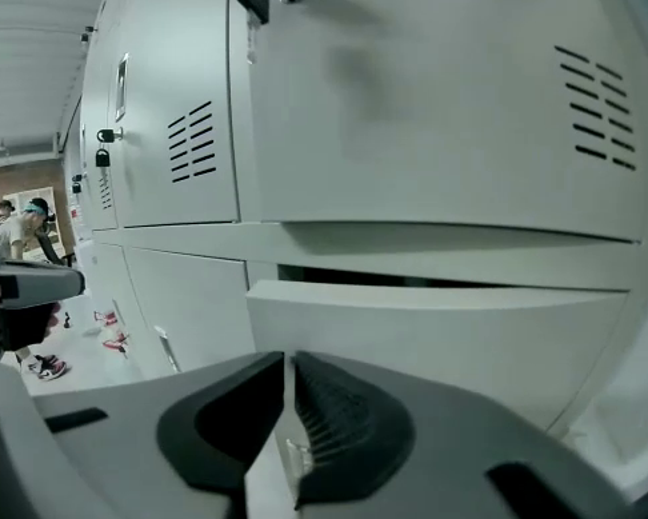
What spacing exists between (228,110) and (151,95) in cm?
13.9

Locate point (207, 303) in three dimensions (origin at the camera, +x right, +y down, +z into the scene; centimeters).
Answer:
(-12.0, 4.7, 18.5)

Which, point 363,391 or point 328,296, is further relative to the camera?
point 328,296

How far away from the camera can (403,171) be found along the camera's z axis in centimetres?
8.9

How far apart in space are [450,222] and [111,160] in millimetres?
429

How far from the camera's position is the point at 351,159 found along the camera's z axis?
0.093 meters

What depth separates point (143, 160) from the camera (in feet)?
0.529

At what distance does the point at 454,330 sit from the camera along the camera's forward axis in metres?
0.103

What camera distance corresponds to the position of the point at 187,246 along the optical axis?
0.560 ft

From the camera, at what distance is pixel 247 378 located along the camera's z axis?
0.071 meters

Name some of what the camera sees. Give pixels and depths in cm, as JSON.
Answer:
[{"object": "open door", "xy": [435, 335], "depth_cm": 10.5}]

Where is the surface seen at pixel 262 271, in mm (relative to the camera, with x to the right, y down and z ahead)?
(-47, 9, 147)

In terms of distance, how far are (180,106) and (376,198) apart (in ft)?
0.621

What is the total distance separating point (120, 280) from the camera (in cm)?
28.6

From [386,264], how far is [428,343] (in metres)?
0.051

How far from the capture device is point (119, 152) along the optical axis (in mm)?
177

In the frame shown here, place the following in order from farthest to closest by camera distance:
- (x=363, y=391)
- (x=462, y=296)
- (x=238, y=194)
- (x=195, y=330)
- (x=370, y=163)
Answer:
(x=195, y=330) > (x=238, y=194) > (x=462, y=296) > (x=370, y=163) > (x=363, y=391)

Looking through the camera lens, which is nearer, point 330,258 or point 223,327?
point 330,258
